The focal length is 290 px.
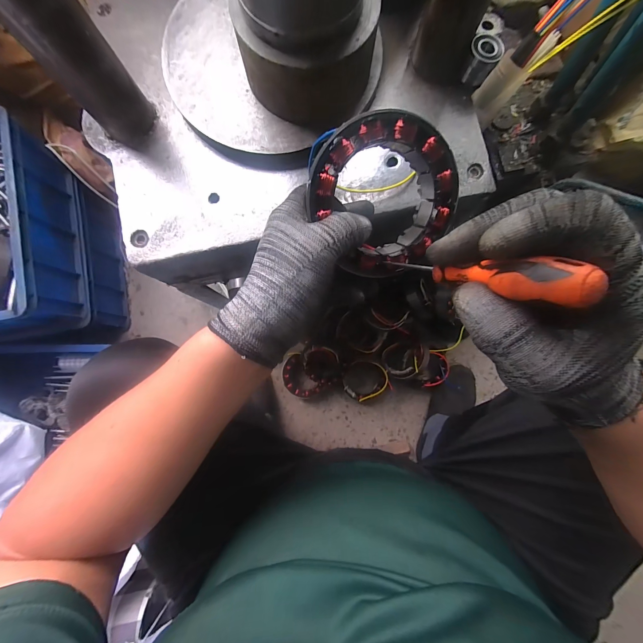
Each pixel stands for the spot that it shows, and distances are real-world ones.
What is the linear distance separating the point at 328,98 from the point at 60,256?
2.132 feet

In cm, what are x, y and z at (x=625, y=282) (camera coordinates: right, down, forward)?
(12.5, -1.6, 11.9)

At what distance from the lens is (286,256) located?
0.651 feet

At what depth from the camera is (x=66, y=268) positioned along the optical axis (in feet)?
2.05

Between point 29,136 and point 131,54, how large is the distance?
16.26 inches

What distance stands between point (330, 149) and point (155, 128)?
11.68 inches

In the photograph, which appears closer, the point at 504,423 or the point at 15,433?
the point at 504,423

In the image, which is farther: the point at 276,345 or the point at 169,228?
the point at 169,228

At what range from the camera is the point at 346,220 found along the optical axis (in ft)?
0.67

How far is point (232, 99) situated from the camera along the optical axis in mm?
348

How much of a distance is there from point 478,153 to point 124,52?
47.9 centimetres

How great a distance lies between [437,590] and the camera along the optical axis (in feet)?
0.72

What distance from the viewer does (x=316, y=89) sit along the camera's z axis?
0.30 metres

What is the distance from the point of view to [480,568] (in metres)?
0.25

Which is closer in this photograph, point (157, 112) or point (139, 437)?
point (139, 437)

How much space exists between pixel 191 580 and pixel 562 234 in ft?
1.58

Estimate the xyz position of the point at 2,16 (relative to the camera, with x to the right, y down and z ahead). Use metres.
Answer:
(-0.251, -0.241, 0.229)

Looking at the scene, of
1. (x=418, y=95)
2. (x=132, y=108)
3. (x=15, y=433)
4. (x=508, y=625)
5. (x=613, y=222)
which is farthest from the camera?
(x=15, y=433)

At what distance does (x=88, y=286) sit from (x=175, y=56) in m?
0.53

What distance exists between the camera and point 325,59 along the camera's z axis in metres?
0.28

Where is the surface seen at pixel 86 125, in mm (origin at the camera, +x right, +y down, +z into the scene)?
(-299, -249, 369)

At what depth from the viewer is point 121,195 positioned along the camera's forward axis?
0.35 m

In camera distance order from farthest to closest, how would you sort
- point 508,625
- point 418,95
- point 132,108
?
1. point 418,95
2. point 132,108
3. point 508,625
